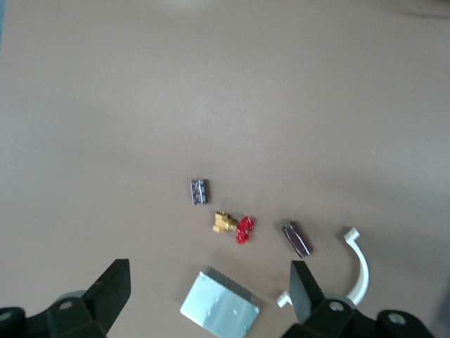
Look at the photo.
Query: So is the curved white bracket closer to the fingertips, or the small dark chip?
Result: the small dark chip
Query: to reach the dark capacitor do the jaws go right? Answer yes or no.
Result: yes
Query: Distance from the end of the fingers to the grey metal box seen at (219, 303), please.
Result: around 39.6 centimeters
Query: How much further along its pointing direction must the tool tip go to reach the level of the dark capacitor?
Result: around 31.5 centimeters
